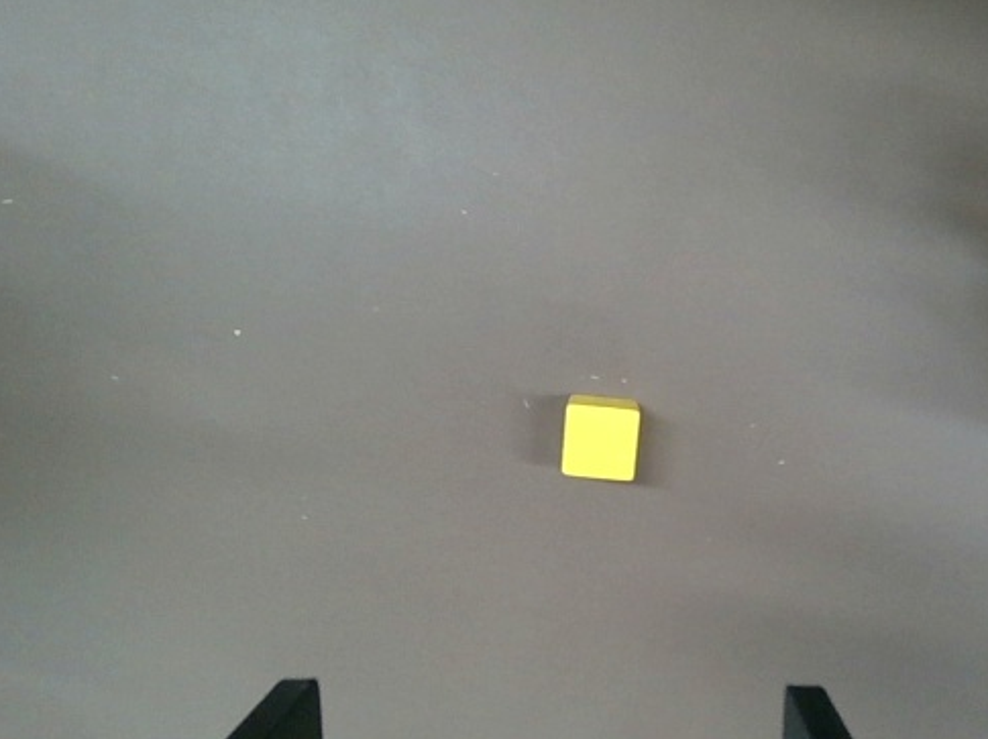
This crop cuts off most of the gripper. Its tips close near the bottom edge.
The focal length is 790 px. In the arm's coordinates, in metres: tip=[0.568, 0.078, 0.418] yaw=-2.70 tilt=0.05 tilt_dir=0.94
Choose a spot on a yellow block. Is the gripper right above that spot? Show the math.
Yellow block: at (599, 444)
Spot straight below the gripper: (614, 429)
Error right in the picture ≈ -0.010 m
Error up in the picture ≈ -0.010 m
Picture right, in the arm's axes = (cos(yaw), sin(yaw)) = (cos(-2.70), sin(-2.70)) = (-0.904, -0.427)
Picture up, in the arm's axes = (-sin(yaw), cos(yaw)) = (0.427, -0.904)
Move = error right × picture right + error up × picture up = -0.010 × (-0.904, -0.427) + (-0.010) × (0.427, -0.904) = (0.005, 0.013) m
New position = tip + move = (0.568, 0.078) + (0.005, 0.013) = (0.573, 0.091) m
Length of the move = √(0.005² + 0.013²) = 0.014 m
Lined up (within 0.02 m)? 0.014 < 0.02, so yes
